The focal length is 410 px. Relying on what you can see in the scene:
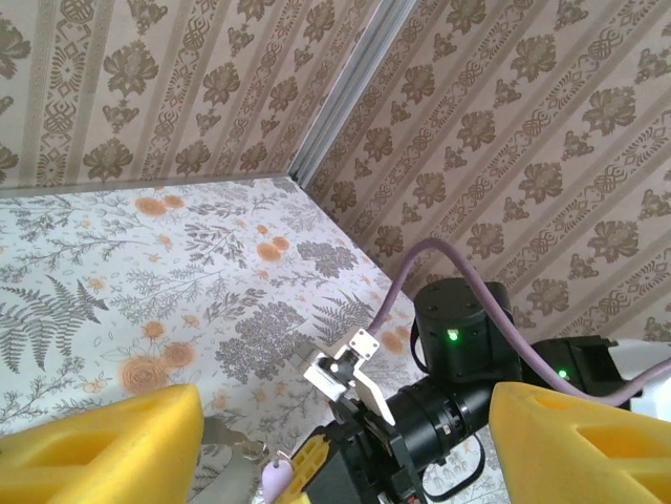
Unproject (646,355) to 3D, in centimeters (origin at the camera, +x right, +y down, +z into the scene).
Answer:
(22.7, 7.6, 29.8)

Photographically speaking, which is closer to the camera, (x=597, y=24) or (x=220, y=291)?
(x=220, y=291)

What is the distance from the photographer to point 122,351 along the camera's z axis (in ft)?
1.33

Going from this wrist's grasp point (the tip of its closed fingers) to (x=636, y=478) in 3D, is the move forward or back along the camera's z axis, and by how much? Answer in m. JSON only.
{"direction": "back", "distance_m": 0.037}

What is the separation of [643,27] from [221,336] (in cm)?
70.1

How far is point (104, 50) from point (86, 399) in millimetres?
378

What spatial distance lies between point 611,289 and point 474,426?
471 millimetres

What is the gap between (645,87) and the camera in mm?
574

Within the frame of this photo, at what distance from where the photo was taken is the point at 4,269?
0.40 meters

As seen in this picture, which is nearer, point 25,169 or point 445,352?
point 445,352

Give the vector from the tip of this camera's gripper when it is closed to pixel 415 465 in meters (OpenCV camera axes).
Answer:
(0.054, 0.121, 0.202)

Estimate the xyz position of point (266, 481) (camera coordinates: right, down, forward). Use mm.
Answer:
(-51, 163, 289)

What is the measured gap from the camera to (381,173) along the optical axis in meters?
0.83

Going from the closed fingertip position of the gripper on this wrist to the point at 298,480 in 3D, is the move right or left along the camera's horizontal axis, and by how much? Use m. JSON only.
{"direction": "left", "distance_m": 0.031}

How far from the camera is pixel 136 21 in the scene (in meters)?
0.47

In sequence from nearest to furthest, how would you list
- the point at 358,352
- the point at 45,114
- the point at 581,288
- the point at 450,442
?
the point at 358,352 < the point at 450,442 < the point at 45,114 < the point at 581,288

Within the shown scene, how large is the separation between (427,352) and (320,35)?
23.11 inches

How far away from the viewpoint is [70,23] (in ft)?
1.39

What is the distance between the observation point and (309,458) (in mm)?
299

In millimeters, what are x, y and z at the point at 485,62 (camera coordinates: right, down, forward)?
(247, -319, 682)

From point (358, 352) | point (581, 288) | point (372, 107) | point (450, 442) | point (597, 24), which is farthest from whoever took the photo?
point (372, 107)

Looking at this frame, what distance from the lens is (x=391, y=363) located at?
1.984ft

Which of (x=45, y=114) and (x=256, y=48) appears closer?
(x=45, y=114)

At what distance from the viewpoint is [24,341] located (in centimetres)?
36.5

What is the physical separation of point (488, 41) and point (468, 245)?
34.7 cm

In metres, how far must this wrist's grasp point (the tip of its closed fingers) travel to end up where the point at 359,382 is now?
0.21

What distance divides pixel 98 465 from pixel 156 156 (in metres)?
0.64
